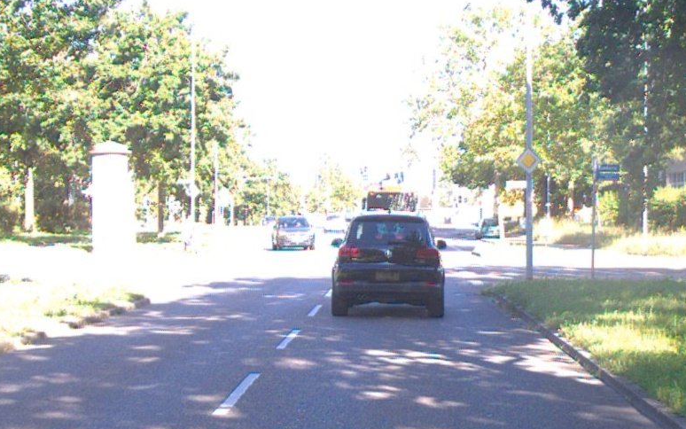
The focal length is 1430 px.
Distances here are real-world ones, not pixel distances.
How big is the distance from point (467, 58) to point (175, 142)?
543 inches

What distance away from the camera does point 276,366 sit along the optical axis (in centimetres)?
1526

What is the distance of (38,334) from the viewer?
780 inches

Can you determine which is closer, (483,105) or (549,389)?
(549,389)

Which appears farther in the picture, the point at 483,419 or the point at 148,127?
the point at 148,127

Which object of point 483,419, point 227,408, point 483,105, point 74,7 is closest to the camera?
point 483,419

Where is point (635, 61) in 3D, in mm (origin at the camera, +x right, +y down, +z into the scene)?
(3748, -1867, 18188)

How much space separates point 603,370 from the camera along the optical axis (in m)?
14.6

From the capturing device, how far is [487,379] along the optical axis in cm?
1408

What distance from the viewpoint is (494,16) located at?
2463 inches

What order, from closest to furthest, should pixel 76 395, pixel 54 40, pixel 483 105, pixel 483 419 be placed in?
pixel 483 419 < pixel 76 395 < pixel 54 40 < pixel 483 105

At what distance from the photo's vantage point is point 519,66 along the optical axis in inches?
2430

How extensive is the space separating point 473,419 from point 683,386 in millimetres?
1828

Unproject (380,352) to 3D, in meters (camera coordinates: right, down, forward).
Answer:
(0.45, 1.57, 17.02)

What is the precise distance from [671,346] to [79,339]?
8607 millimetres

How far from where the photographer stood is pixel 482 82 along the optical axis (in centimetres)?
6157

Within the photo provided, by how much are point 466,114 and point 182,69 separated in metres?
12.4

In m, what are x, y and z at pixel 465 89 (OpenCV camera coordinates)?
(5.28, -5.06, 61.08)

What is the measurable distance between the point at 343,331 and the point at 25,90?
39.1ft

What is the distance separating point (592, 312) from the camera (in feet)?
68.6

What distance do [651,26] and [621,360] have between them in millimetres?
5577

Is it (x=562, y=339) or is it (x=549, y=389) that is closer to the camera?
(x=549, y=389)

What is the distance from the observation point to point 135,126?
60309 mm
